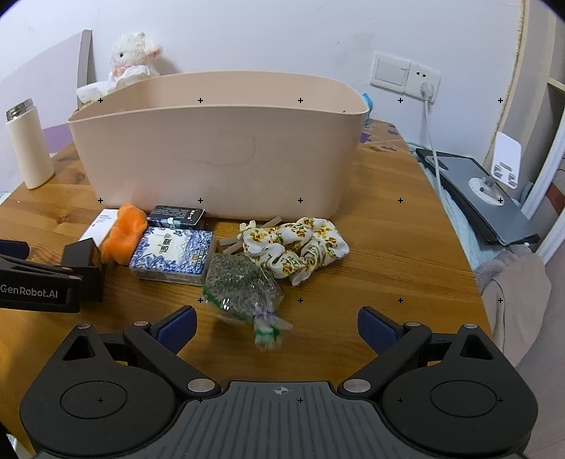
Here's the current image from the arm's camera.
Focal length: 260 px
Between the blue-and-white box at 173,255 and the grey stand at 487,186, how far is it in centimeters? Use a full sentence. The 3D distance between the grey stand at 487,186 and the blue-and-white box at 173,255 comes to 62.0 centimetres.
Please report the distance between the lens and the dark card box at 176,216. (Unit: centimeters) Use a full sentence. Measured from the camera, the dark card box at 176,216 is 22.7 centimetres away.
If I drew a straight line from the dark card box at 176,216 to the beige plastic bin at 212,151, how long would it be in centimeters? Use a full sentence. distance from the dark card box at 176,216 to the beige plastic bin at 212,151 is roughly 7.1 centimetres
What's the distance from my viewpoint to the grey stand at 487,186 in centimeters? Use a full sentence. The grey stand at 487,186 is at a depth of 44.5 centimetres.
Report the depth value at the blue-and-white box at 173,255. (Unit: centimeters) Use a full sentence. In camera coordinates, the blue-and-white box at 173,255 has a depth of 19.7 centimetres.
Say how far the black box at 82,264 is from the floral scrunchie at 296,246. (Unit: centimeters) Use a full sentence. The 3D distance between the black box at 82,264 and the floral scrunchie at 296,246 comes to 17.6 centimetres.
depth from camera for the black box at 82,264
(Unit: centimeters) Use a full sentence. The camera sees the black box at 82,264 at a depth of 16.8 centimetres.
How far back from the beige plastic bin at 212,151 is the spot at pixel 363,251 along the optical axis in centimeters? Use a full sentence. The front-to-back separation from the beige plastic bin at 212,151 back to the spot at pixel 363,251 is 5.2 centimetres.
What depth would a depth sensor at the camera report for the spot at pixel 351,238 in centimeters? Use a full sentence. The spot at pixel 351,238 has a depth from the camera of 25.6 centimetres.
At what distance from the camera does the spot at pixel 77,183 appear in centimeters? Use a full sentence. The depth of the spot at pixel 77,183 is 31.2 centimetres.
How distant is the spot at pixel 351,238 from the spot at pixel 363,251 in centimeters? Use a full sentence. The direct distance between the spot at pixel 363,251 and the spot at pixel 351,238 works out to 2.0 centimetres.
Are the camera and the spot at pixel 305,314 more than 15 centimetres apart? Yes.
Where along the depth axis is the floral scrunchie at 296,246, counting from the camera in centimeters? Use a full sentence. Judging by eye, the floral scrunchie at 296,246 is 21.0 centimetres from the camera.
